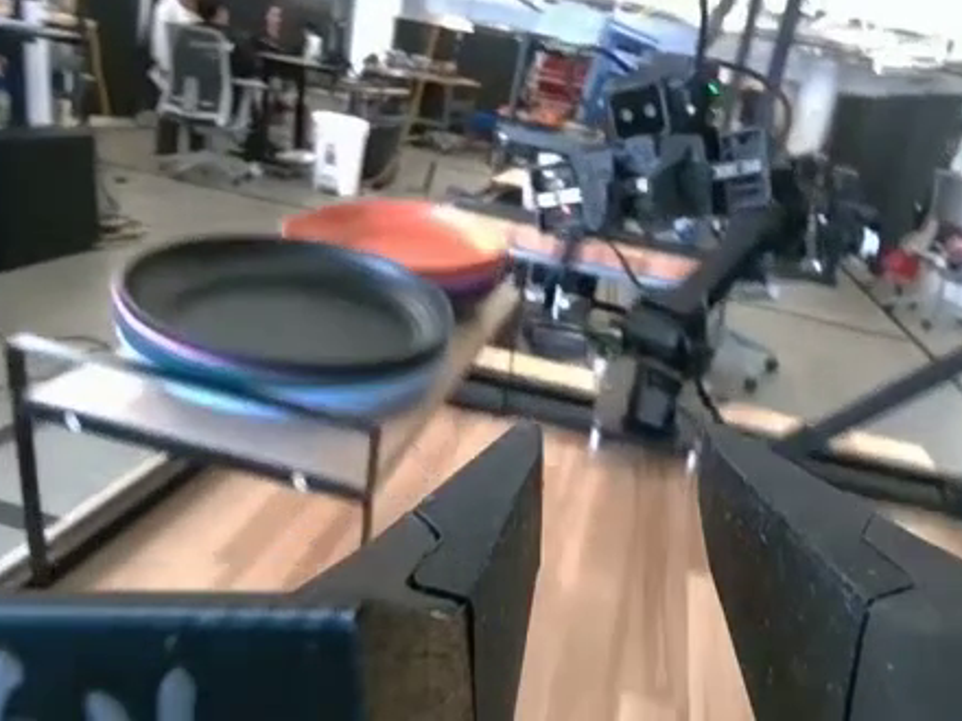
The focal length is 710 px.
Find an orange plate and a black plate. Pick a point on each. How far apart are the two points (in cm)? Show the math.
Orange plate: pixel (399, 230), depth ≈ 68.7 cm
Black plate: pixel (291, 306), depth ≈ 47.1 cm
Offset in the image plane ≈ 8.5 cm
Depth offset = 68.7 − 47.1 = 21.6 cm
Total distance = √(offset in the image plane² + depth offset²) = √(8.5² + 21.6²) = 23.2 cm
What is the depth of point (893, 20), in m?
4.097
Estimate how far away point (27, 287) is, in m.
3.120
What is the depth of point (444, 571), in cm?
6.2
